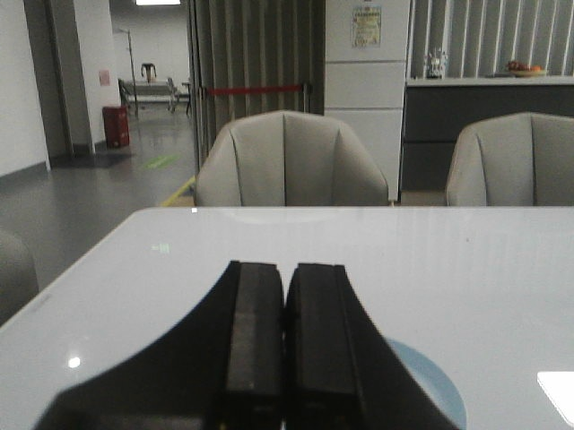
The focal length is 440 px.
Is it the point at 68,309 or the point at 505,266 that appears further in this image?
the point at 505,266

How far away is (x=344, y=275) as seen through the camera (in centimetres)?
10.9

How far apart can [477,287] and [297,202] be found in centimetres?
62.7

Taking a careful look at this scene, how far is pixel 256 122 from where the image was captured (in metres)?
1.137

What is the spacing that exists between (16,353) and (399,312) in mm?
413

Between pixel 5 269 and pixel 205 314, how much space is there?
0.738m

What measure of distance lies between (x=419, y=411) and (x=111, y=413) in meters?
0.045

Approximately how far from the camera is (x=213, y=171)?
1.044 meters

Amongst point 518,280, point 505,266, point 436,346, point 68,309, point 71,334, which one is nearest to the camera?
point 436,346

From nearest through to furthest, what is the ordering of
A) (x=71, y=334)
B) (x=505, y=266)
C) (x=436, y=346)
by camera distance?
(x=436, y=346) < (x=71, y=334) < (x=505, y=266)

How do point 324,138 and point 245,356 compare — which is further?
point 324,138

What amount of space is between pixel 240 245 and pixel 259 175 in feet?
1.426

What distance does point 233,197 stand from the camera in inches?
42.91

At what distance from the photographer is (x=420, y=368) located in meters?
0.409

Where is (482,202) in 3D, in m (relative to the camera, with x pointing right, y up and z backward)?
(0.445, -0.018, -1.014)

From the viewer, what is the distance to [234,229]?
784 millimetres

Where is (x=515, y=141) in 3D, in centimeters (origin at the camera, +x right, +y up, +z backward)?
(53.8, 12.8, -104.8)

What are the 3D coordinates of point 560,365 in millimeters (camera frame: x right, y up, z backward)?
(257, -161, -416)

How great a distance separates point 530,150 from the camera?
1.050 metres

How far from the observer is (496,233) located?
74.7cm

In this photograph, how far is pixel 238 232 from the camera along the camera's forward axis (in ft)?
2.541

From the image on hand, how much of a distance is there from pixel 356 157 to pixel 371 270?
514 millimetres

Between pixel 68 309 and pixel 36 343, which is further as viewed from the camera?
pixel 68 309
